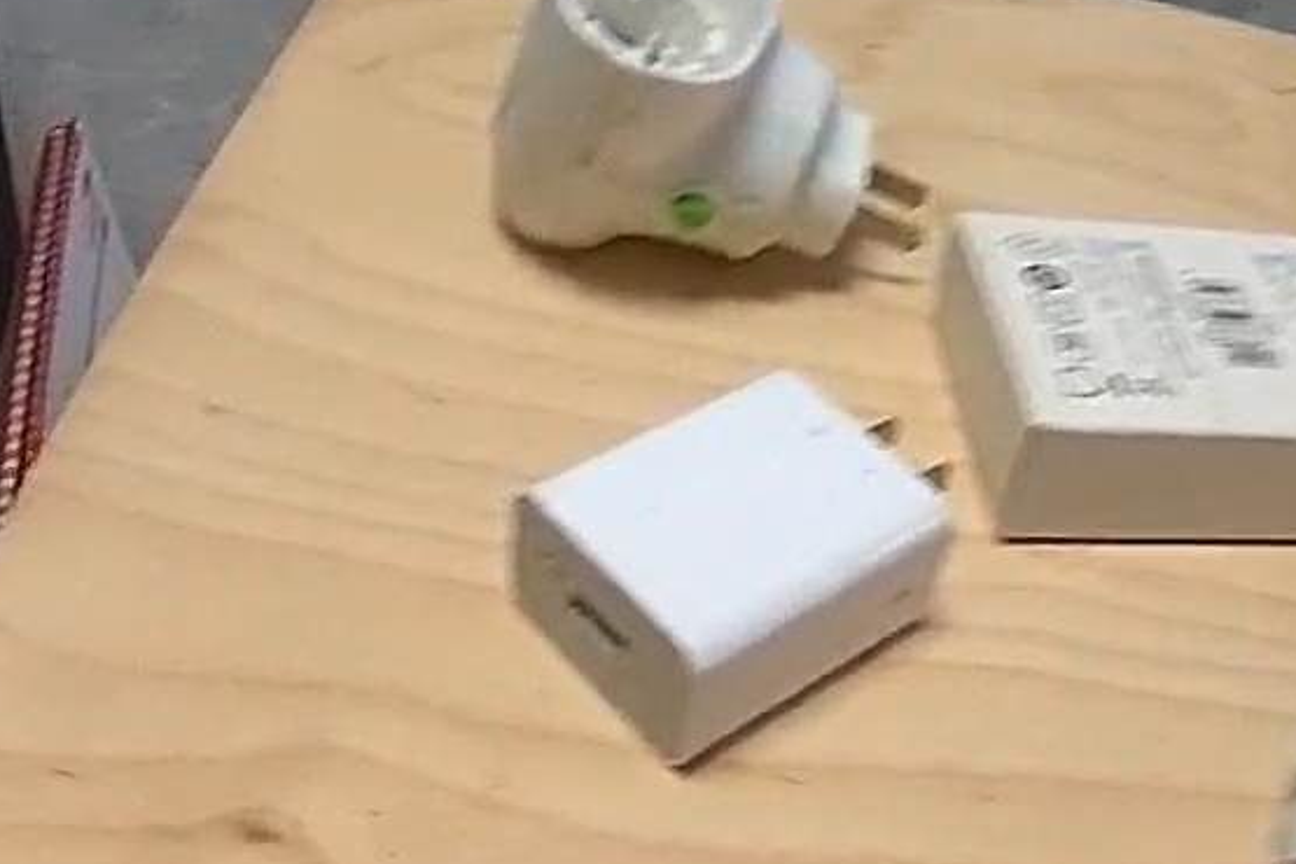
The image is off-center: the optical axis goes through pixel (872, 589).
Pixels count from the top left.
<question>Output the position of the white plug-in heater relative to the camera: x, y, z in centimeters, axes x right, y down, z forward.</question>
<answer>(-2.9, -7.7, 25.3)</answer>
